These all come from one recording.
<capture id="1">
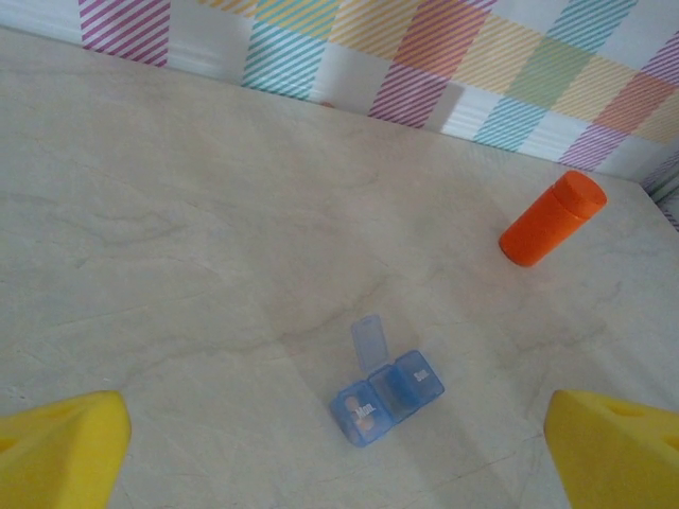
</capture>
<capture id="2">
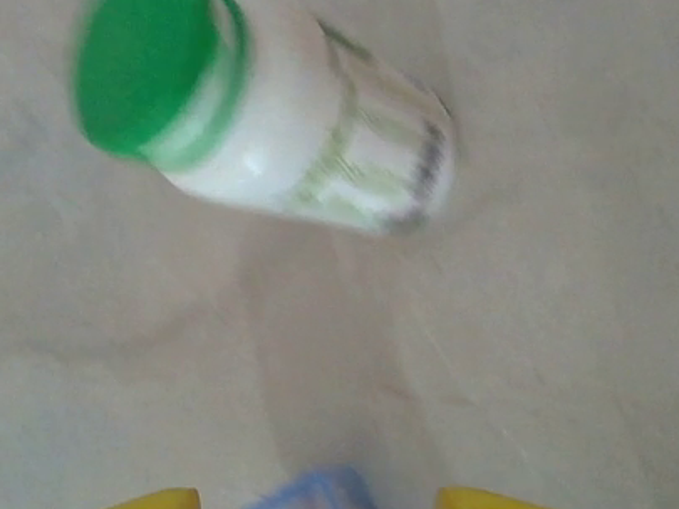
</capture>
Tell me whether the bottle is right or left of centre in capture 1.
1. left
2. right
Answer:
2
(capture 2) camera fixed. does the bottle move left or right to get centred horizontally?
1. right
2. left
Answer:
1
